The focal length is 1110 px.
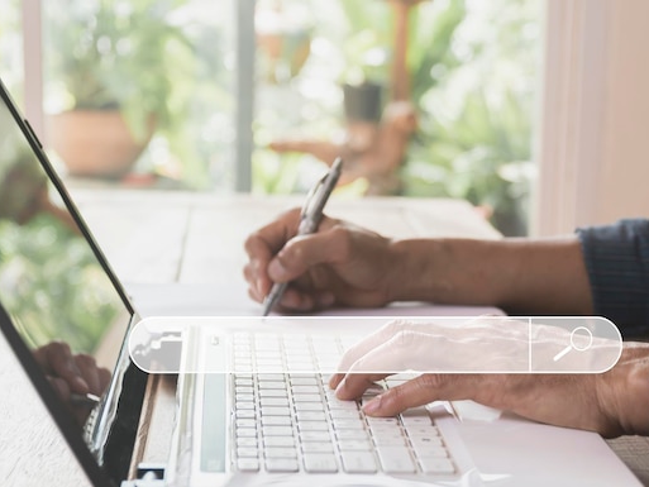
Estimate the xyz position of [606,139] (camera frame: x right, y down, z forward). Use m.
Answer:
(0.76, -0.28, 2.97)

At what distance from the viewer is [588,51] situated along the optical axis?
2939 mm

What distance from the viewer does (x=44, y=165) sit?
97cm

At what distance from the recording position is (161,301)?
3.79 ft

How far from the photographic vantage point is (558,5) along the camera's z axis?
2999 millimetres

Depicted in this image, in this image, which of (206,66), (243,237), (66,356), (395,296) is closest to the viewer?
(66,356)

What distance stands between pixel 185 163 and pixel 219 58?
0.35m

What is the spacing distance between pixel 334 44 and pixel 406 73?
0.24m

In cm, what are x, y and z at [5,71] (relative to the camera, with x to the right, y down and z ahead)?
(-87, -47, 304)

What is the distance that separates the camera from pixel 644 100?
9.57 feet

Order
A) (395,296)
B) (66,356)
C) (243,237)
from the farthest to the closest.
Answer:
(243,237) > (395,296) > (66,356)

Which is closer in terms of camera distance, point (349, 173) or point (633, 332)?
point (633, 332)

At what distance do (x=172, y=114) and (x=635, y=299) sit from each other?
7.73 feet

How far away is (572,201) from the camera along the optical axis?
3035 mm

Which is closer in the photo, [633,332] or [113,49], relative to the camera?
[633,332]

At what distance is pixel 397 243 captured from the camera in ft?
3.97

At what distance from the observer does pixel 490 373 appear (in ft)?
2.60

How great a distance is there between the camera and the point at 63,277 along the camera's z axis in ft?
2.79

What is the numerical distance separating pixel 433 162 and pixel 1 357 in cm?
251

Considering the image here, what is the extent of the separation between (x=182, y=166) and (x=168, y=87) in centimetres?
25

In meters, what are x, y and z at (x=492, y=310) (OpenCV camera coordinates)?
(0.18, 0.07, 1.16)

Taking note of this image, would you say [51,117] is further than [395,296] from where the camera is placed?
Yes

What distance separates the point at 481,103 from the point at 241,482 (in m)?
2.79
